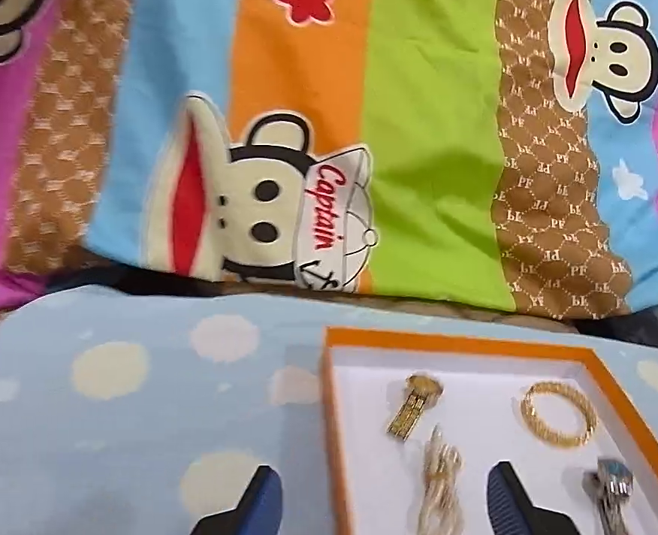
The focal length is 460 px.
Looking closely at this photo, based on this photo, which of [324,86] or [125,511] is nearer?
[125,511]

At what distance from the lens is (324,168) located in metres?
0.429

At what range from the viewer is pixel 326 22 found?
41.3 cm

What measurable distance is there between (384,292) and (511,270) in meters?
0.146

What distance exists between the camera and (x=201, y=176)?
0.392 m

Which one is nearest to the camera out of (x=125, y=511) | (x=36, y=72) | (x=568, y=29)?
(x=125, y=511)

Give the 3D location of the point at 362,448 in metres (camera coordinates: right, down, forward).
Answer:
(0.017, 0.098, 0.236)

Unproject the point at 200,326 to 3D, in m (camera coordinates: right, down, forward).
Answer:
(-0.090, 0.039, 0.313)

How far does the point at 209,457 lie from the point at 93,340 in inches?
5.11

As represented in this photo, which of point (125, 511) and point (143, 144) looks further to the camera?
point (143, 144)

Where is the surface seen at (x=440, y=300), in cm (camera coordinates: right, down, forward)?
(10.5, 3.0, 42.7)

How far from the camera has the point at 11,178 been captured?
38.8 cm

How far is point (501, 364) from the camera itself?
0.304m

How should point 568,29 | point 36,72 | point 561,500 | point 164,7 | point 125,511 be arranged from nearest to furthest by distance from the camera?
point 125,511 < point 561,500 < point 164,7 < point 36,72 < point 568,29

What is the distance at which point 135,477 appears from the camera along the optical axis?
20.0 centimetres

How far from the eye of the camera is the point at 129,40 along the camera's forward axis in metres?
0.383

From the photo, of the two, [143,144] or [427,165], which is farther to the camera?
[427,165]

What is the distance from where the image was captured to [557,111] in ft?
1.582

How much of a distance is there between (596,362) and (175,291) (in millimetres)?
359

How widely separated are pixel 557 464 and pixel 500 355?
8.8 centimetres

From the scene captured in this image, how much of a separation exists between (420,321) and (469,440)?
12.0 cm

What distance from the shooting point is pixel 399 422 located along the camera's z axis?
0.252 meters

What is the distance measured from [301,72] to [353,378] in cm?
28.5
